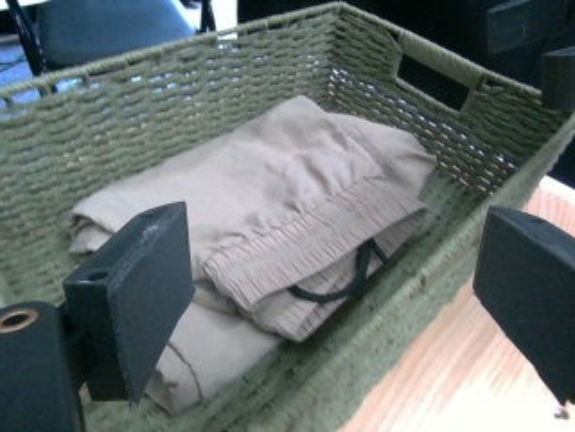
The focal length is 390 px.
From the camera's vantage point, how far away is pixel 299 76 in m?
0.425

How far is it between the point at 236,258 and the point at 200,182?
0.108 m

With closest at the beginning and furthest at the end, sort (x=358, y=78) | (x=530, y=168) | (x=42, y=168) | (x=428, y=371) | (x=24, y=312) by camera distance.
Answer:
(x=24, y=312) < (x=530, y=168) < (x=428, y=371) < (x=42, y=168) < (x=358, y=78)

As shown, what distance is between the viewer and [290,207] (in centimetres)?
31.1

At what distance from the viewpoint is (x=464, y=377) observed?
26.2 centimetres

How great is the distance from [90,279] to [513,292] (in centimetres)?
8.5

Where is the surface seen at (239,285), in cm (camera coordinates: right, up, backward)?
(-2.9, -4.2, -24.0)

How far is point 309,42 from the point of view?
407 mm

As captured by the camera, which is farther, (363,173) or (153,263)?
(363,173)

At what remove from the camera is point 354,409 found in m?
0.236

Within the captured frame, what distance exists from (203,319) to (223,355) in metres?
0.026

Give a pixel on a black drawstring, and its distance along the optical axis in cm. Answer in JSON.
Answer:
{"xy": [362, 263], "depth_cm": 28.1}

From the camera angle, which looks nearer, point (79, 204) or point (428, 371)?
point (428, 371)

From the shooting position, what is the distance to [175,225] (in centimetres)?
8.9

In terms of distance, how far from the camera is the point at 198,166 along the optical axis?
351 millimetres

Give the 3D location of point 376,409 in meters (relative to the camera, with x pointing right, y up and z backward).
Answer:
(0.056, -0.122, -0.244)

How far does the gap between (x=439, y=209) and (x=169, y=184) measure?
0.812 feet

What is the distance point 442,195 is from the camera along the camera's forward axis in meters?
0.381
